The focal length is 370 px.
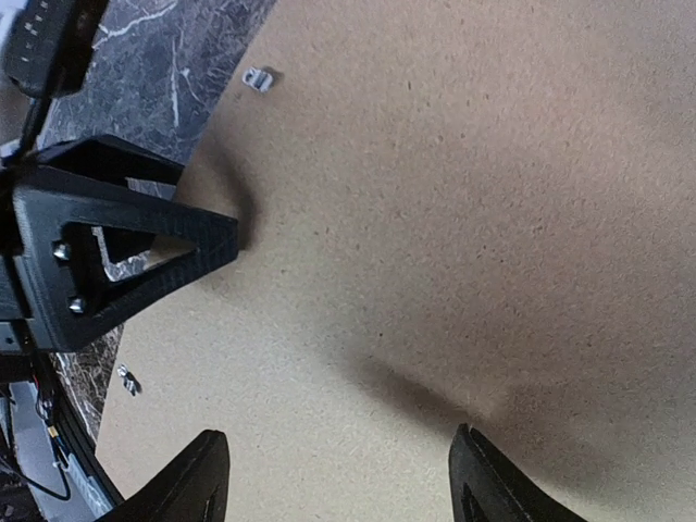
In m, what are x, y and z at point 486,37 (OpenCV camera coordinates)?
(0.050, -0.075, 0.102)

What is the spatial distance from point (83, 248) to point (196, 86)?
0.499 ft

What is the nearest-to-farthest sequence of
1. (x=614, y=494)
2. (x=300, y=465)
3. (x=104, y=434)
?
1. (x=614, y=494)
2. (x=300, y=465)
3. (x=104, y=434)

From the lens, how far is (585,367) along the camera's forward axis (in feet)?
0.32

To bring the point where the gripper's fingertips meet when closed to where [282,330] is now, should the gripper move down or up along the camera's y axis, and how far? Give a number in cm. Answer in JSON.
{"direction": "up", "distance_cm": 2.6}

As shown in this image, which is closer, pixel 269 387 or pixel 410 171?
pixel 410 171

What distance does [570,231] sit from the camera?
0.324ft

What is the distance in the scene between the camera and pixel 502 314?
109mm

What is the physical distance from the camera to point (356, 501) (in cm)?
12.8

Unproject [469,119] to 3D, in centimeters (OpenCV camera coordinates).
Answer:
(4.2, -4.5, 10.8)

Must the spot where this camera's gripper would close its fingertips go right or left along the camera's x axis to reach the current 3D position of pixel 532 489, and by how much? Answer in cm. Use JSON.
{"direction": "right", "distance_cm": 4.0}

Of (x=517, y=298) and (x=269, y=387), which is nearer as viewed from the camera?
(x=517, y=298)

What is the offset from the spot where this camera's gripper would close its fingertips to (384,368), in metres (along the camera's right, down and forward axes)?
(0.016, -0.015, 0.031)

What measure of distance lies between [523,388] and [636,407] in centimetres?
4.1

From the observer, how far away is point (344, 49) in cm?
12.4

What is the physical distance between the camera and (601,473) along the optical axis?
91 millimetres

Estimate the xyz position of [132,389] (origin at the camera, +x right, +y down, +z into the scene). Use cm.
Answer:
(-12.5, 7.8, 19.4)

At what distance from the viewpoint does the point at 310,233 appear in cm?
13.2

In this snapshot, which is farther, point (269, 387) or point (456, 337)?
point (269, 387)

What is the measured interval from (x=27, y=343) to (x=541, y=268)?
18.1cm

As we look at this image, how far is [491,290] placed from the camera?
0.360 feet

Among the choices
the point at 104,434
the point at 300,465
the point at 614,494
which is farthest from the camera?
the point at 104,434

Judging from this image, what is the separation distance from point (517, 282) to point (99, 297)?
0.476 ft

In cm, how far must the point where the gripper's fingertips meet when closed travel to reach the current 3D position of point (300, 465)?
5.7

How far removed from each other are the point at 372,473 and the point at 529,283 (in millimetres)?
90

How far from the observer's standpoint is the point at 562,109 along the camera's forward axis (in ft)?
0.31
